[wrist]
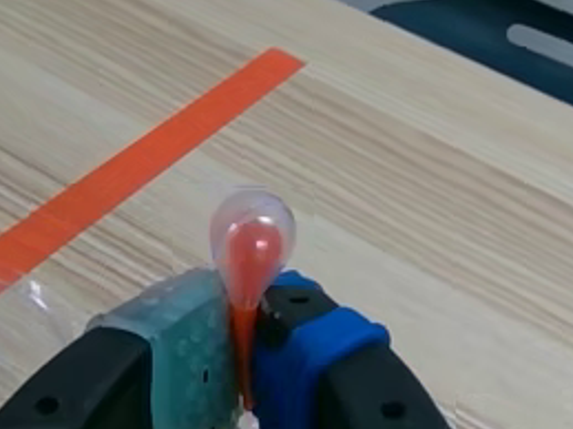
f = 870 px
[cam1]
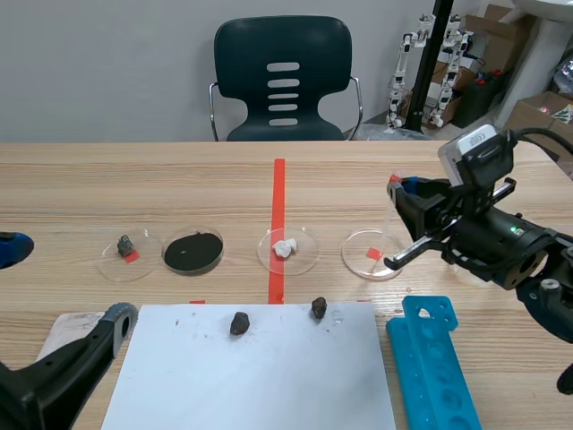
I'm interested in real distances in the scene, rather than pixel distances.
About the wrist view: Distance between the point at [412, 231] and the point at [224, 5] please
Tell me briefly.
0.172 m
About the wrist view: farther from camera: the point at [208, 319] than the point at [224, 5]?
no
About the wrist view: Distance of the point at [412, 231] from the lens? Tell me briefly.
0.339 m or so.
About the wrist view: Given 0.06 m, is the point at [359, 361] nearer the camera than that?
no
